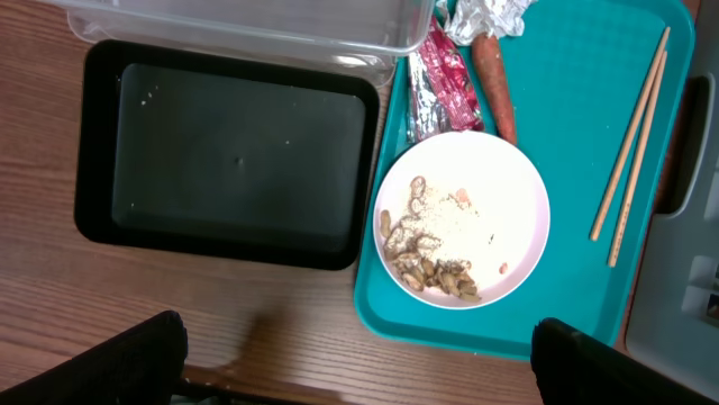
Depth-wise, along the approach, the chopsticks located at 639,147 lies in front of the fingers by 316 mm.
Depth-wise, along the approach, the black tray bin located at 235,158 lies in front of the fingers by 288 mm.
Depth-wise, along the approach, the red packet located at 433,78 lies in front of the fingers by 302 mm.
Depth-wise, along the approach, the white plate located at 461,219 lies in front of the fingers by 271 mm.
Depth-wise, along the approach, the teal tray located at 584,304 lies in front of the fingers by 254 mm.
To line the gripper up with the red packet located at 433,78, it should move 71 mm to the right and 25 mm up.
To reach the teal tray located at 584,304, the hand has to go right.
Centering the tool tip on the white plate located at 461,219 calls for a sideways translation of 107 mm to the right.
